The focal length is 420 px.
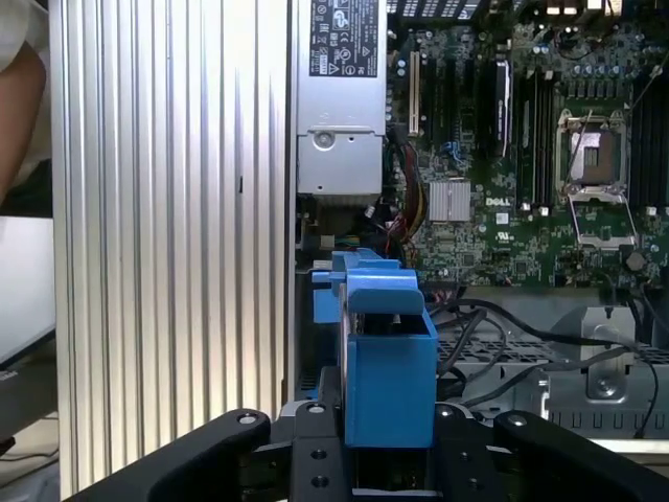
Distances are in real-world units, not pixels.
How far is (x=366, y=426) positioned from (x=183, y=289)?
398 millimetres

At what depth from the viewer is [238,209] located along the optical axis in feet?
1.511

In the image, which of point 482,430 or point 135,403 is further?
point 135,403

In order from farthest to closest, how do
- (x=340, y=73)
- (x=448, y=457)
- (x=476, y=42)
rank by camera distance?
(x=476, y=42) → (x=340, y=73) → (x=448, y=457)

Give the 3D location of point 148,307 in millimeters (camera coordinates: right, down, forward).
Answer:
(-205, 57, 458)

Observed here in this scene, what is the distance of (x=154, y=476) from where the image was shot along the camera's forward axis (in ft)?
0.272

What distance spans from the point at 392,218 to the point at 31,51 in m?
0.462

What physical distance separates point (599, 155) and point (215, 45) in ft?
1.444

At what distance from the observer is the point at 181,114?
45.6 cm

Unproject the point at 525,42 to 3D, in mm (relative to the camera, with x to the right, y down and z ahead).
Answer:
(205, -230, 439)

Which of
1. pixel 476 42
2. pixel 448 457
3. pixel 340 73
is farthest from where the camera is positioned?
pixel 476 42

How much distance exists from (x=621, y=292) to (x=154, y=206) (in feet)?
1.736

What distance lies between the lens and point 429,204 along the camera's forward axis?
448mm

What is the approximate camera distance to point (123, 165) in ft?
1.489

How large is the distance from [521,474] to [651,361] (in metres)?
0.385

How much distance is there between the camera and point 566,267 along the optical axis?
45.8 centimetres

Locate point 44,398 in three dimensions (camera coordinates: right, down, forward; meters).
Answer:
(-0.386, 0.190, 0.546)

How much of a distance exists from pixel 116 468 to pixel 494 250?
487 mm

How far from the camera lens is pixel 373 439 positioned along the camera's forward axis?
0.337 feet

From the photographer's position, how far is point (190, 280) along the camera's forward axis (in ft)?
1.510

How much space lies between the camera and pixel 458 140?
1.470ft

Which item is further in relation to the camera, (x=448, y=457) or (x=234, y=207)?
(x=234, y=207)
